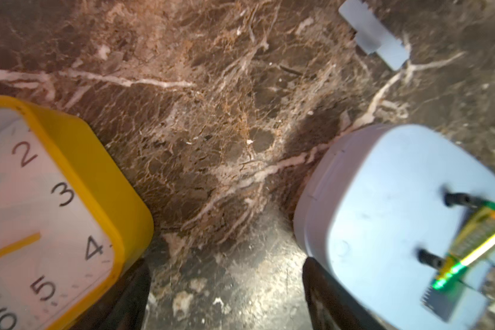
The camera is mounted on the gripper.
**Question:** How far is it from the fingertips to the yellow clock located at (48,219) (meters)? Format: JSON
**Answer:** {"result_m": 0.088}

